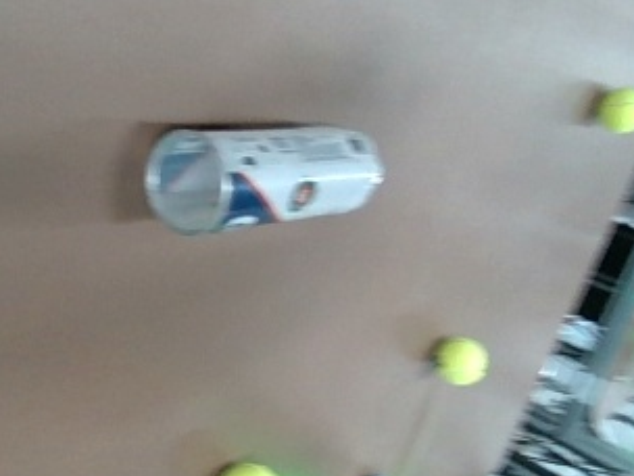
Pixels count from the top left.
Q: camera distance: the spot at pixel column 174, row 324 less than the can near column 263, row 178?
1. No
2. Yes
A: 1
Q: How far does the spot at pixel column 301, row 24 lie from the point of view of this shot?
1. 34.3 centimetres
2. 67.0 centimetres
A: 2
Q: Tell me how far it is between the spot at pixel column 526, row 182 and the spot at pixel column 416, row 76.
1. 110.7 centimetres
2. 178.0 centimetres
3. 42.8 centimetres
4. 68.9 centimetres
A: 3
